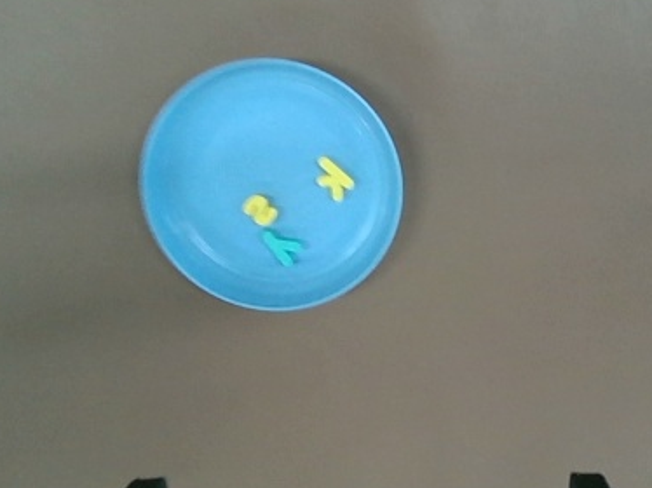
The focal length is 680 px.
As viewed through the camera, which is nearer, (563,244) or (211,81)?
(211,81)

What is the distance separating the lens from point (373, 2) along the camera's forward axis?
507mm

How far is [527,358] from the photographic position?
0.589 m

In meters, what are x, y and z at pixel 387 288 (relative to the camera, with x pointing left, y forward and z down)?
(-0.053, 0.574, 0.038)

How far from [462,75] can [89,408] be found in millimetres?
427

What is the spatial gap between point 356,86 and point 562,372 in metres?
0.312

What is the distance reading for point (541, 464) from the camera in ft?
2.036

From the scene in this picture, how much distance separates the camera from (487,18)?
19.90 inches

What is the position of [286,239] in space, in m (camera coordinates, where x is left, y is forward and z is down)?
(0.030, 0.557, -0.004)

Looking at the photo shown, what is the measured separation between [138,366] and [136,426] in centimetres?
5.8

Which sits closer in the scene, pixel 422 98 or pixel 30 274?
pixel 422 98

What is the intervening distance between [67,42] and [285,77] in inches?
6.43

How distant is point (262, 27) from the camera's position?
51.6 centimetres

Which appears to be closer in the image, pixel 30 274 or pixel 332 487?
pixel 30 274

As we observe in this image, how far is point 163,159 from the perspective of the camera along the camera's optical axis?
0.533 m

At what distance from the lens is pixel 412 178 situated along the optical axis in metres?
0.545

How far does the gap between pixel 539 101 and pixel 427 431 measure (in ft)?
1.015

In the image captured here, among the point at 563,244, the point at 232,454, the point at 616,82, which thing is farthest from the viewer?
the point at 232,454

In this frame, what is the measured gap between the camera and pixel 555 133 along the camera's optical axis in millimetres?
529

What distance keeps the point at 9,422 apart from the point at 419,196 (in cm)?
40.6

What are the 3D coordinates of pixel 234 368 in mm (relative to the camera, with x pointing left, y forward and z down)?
(77, 602, 108)

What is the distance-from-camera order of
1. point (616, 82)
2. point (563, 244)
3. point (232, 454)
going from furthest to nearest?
point (232, 454) → point (563, 244) → point (616, 82)

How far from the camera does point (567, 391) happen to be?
59.7 cm
